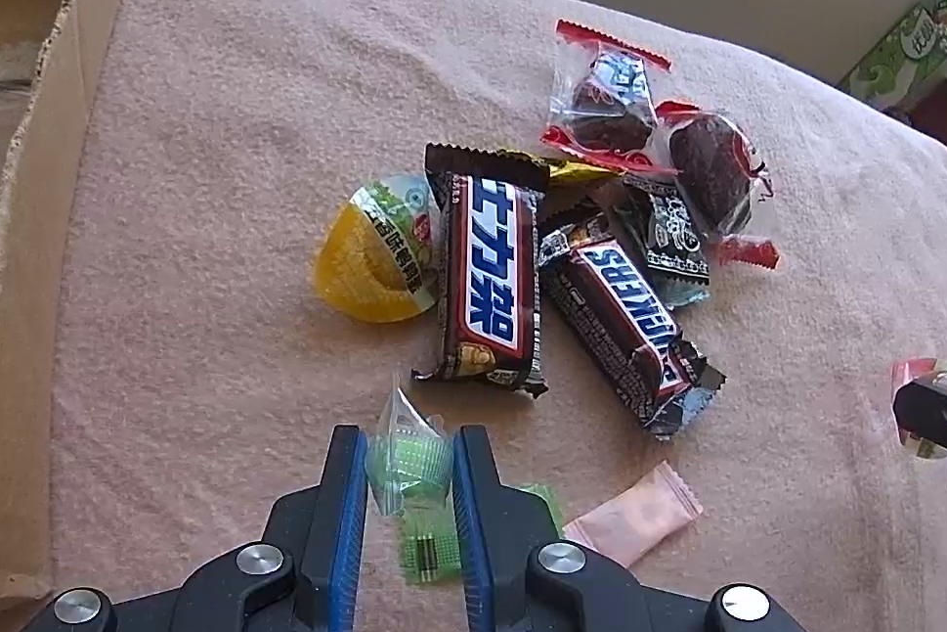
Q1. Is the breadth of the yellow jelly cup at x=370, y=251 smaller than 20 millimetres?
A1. No

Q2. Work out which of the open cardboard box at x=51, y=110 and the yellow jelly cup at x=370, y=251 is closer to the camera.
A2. Looks like the open cardboard box.

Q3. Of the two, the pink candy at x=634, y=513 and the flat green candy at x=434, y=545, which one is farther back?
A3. The pink candy lies farther out.

